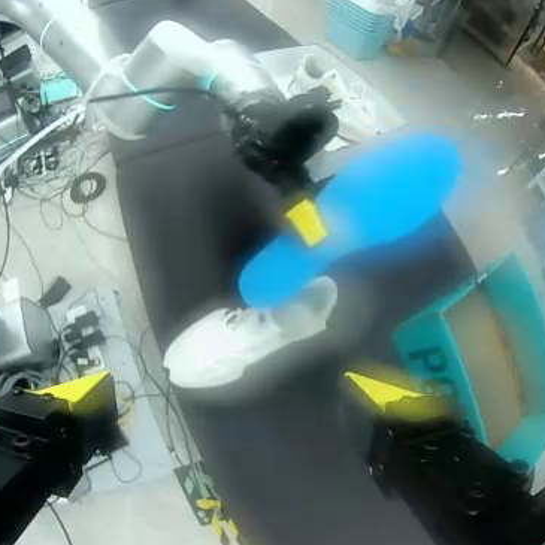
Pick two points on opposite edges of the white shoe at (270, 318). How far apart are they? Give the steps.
Physical size ≈ 28.1 cm
Opposite edges: (169, 377), (333, 283)
Size in pixels = sqrt((333 - 169)^2 + (377 - 283)^2) = 189 px
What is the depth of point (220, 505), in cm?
99.3
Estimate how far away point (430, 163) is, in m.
0.209
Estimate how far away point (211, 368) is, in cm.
44.0
